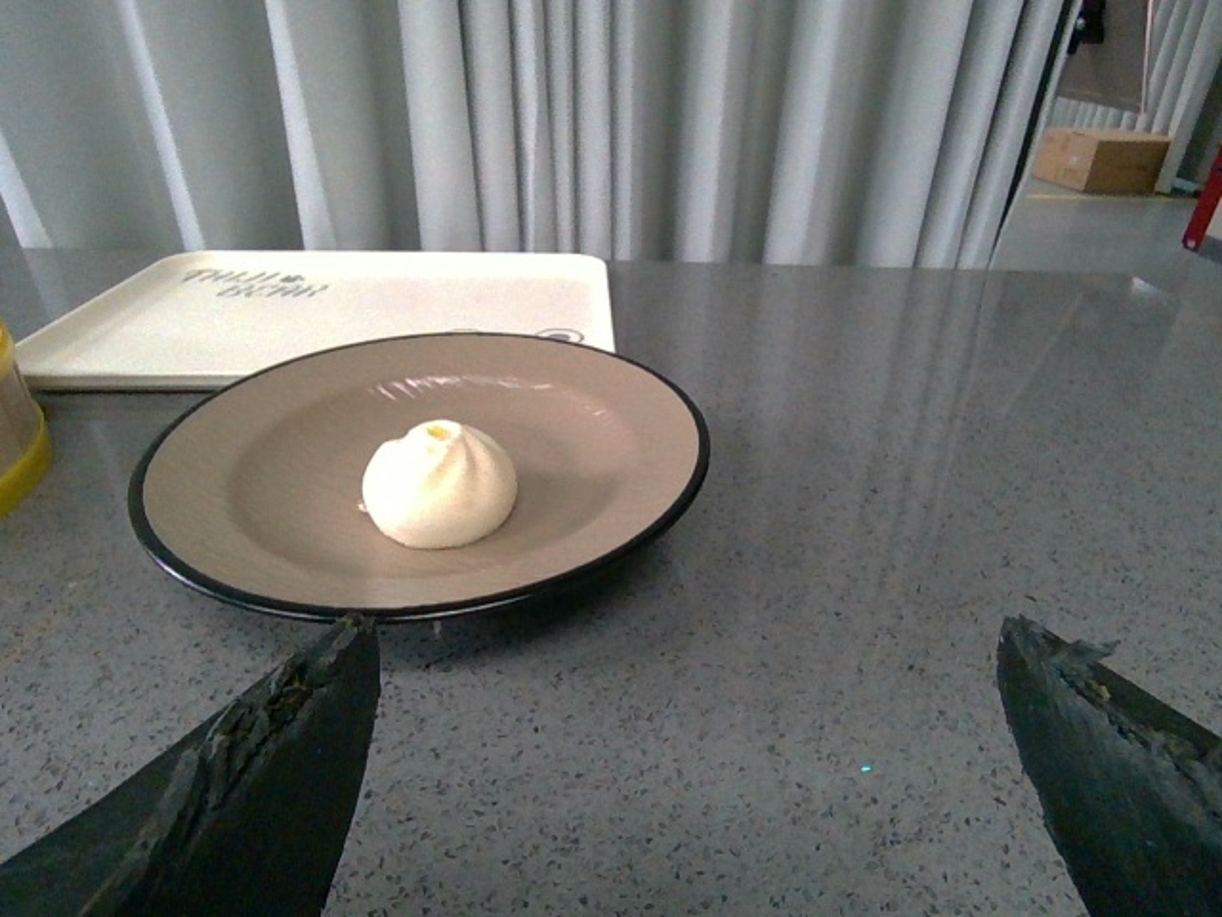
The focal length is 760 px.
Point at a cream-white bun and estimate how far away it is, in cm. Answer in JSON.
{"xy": [442, 484], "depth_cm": 27.3}
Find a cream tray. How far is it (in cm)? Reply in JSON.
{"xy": [382, 306], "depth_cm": 59.3}
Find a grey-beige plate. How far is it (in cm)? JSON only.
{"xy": [592, 430], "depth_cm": 35.1}
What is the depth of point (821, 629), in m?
0.28
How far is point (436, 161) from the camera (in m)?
0.68
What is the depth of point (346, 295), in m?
0.61
